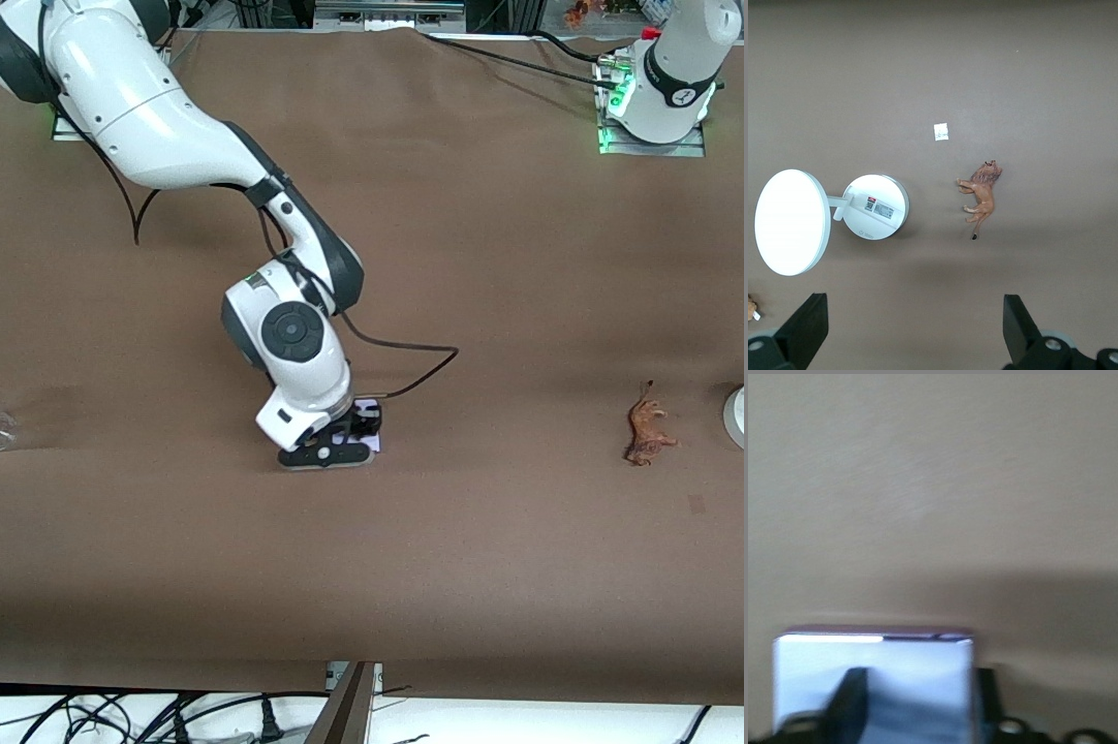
Prompt: Does the phone at (x=808, y=672) sit on the left-hand side of the gripper in this picture?
Response: Yes

Prompt: How far do you have to raise or lower the gripper, in its own frame, to point straight at the phone at (x=808, y=672) in millimetres? Leave out the unit. Count down as positive.
Response: -10

